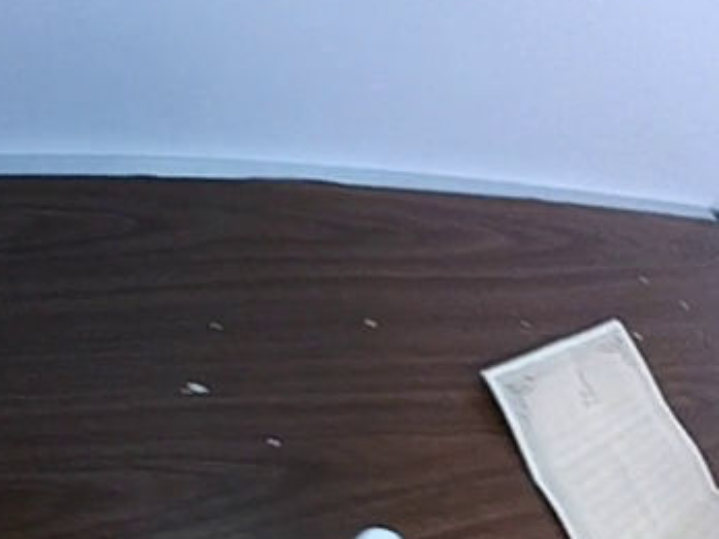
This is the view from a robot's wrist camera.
What's the distance from my viewpoint to the spot at (50,360)? 36.7 cm.
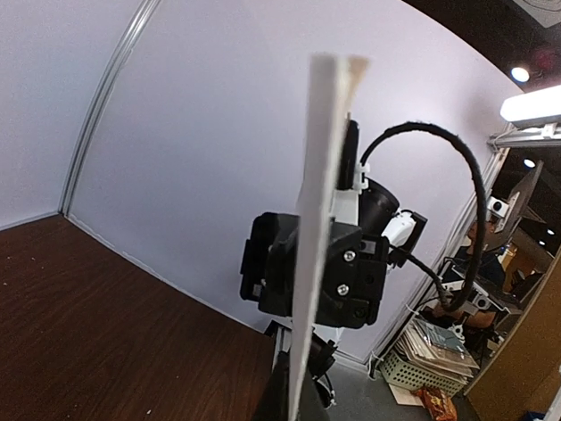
What's the distance from my viewpoint to the spot at (151,65)? 69.0 cm.
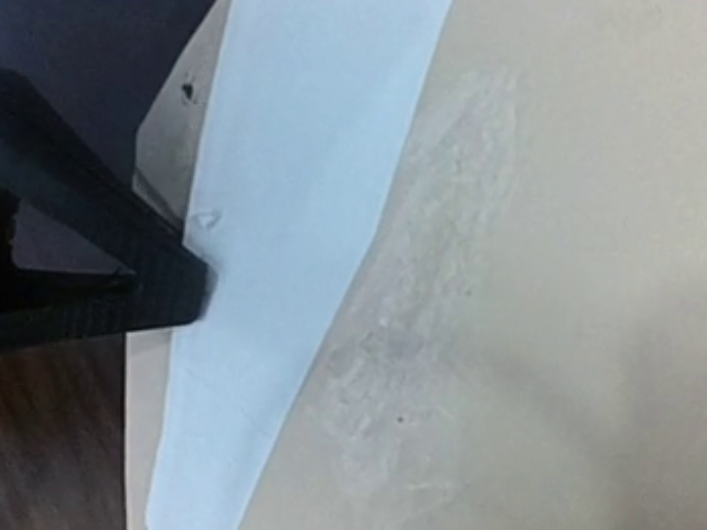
What's the distance from my viewpoint to the spot at (113,492)? 19.4 cm.
